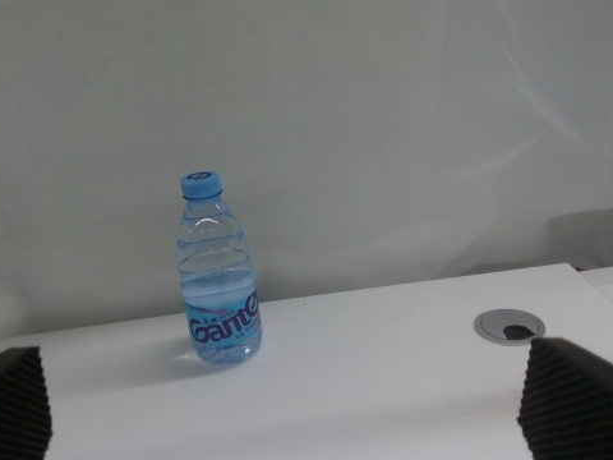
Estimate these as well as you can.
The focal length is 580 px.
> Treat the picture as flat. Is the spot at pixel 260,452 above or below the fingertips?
Below.
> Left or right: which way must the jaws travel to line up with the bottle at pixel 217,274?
Left.
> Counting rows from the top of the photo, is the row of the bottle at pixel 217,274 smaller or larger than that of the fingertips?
Smaller.
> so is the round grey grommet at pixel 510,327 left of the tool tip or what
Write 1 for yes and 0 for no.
0
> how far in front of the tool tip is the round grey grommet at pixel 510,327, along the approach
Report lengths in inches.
13.7 in.
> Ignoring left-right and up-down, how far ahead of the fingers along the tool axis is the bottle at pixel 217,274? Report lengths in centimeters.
34.0 cm.
